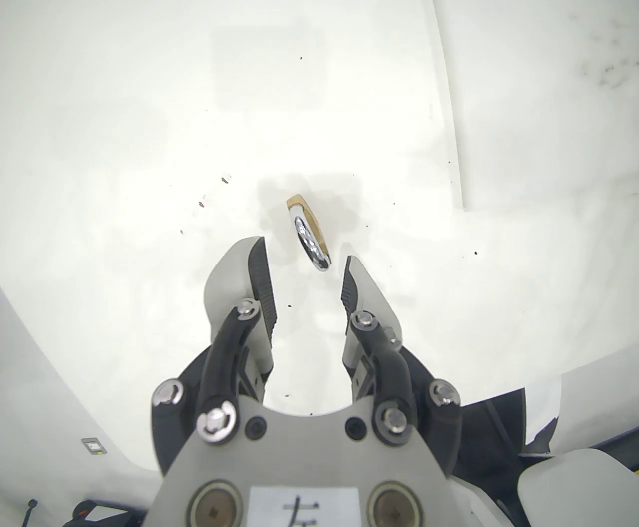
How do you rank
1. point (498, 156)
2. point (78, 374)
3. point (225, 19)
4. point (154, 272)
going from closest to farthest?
point (225, 19) → point (498, 156) → point (154, 272) → point (78, 374)

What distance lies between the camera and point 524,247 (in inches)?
6.87

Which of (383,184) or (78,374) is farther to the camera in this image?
(78,374)

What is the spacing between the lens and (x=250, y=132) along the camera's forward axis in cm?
15.1

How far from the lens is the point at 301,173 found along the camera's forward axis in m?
0.159

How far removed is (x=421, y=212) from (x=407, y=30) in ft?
0.360

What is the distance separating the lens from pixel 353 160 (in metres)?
0.156

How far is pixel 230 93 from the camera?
0.144 metres

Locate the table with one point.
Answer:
(149, 124)

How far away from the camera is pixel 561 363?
0.213 metres

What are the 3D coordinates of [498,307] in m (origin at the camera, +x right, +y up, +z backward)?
(0.154, -0.035, -0.191)

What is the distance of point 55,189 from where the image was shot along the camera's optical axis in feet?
0.529

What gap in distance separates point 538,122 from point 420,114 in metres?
0.081

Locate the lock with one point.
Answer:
(307, 229)

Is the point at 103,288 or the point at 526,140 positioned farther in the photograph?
the point at 103,288

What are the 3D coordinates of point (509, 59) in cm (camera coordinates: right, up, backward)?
(12.4, 12.8, -13.4)

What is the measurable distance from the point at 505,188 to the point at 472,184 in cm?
2.5

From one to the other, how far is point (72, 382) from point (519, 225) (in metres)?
0.423

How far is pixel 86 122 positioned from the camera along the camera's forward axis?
0.148 meters
